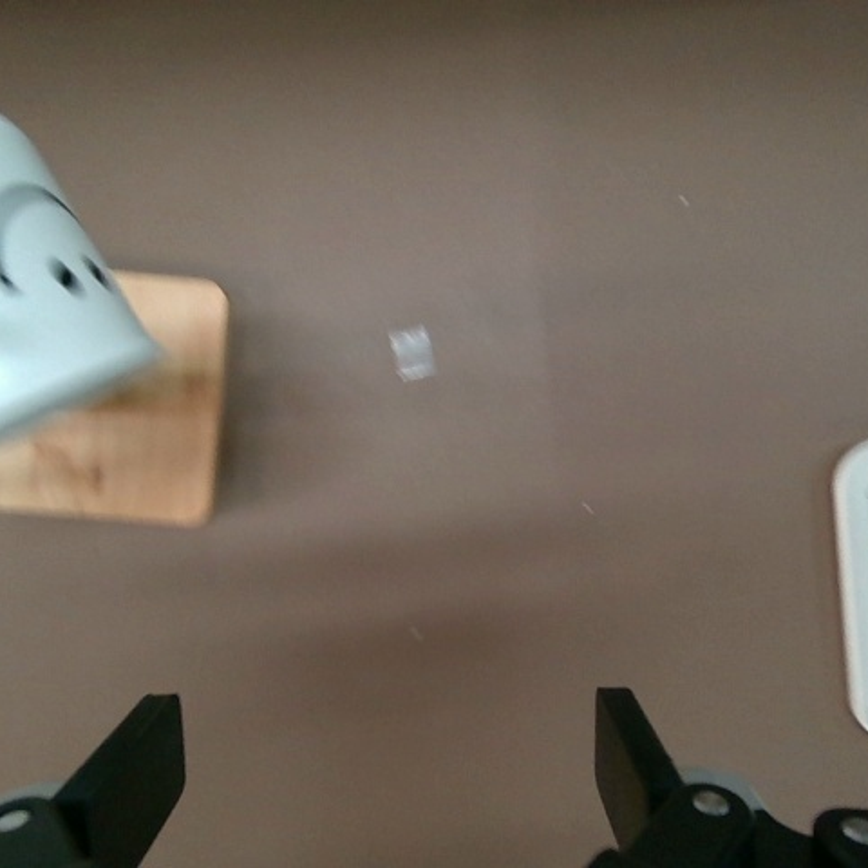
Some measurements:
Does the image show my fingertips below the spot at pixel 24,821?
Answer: no
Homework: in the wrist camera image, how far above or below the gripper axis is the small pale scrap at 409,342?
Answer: 10.2 cm up
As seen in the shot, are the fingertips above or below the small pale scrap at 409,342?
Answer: below
